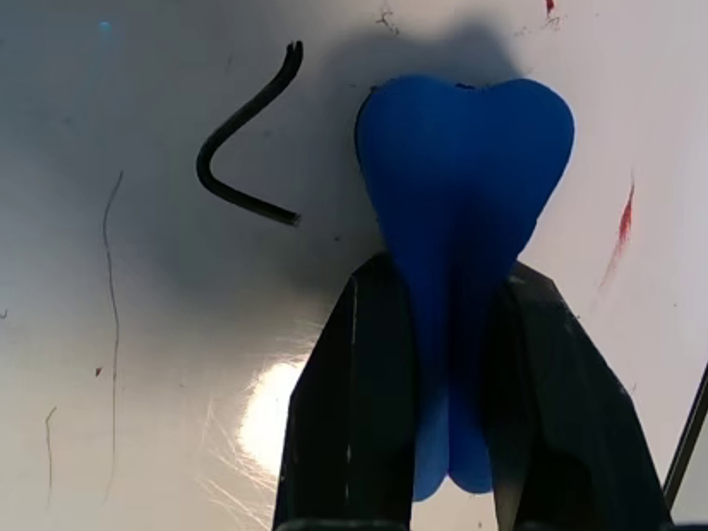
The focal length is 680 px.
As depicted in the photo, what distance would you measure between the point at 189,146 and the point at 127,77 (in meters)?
0.01

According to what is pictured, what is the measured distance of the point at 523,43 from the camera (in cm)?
12.6

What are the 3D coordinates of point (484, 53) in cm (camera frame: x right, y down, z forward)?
(2.5, -4.0, 12.5)

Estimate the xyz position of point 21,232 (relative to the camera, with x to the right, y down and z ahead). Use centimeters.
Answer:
(-5.5, -0.6, 11.5)

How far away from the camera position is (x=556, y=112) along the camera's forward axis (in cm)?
10.7

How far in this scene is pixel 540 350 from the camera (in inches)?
3.68

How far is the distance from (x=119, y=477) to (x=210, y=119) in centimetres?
7.2

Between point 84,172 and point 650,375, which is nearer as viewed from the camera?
point 84,172

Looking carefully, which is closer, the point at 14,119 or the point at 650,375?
the point at 14,119

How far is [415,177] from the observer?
0.11m

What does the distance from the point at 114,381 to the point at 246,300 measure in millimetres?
28

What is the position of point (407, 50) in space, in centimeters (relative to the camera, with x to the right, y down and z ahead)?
(1.0, -3.9, 12.1)

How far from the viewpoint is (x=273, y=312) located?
0.13m

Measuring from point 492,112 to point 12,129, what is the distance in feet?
0.25

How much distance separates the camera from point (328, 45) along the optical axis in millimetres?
117

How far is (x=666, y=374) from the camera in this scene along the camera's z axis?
6.51 inches

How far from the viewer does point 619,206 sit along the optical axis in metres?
0.14

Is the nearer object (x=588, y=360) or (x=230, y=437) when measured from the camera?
(x=588, y=360)

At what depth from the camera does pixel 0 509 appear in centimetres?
13.2

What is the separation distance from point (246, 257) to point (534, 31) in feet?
0.23

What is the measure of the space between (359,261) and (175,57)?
5.0 cm
